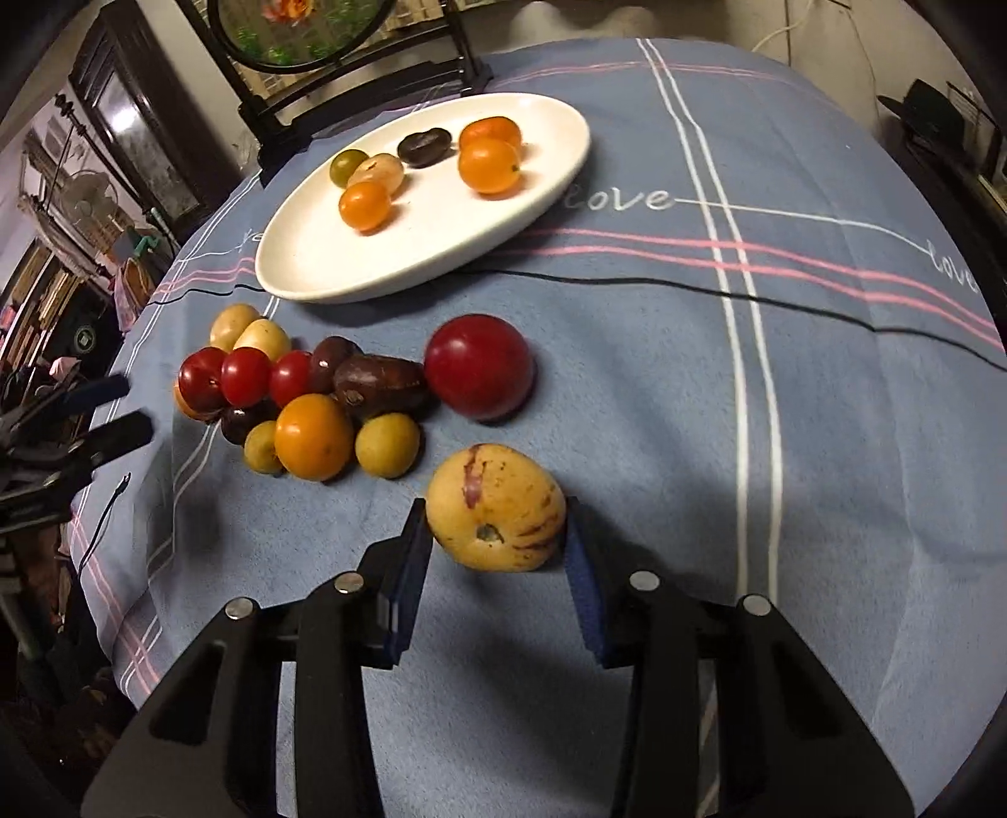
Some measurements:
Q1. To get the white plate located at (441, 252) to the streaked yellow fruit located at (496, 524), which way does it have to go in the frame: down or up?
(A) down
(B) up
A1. A

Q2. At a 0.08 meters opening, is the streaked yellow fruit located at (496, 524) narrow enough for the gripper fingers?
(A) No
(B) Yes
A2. B

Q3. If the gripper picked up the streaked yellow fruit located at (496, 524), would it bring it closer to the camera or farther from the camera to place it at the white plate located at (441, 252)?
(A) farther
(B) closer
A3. A

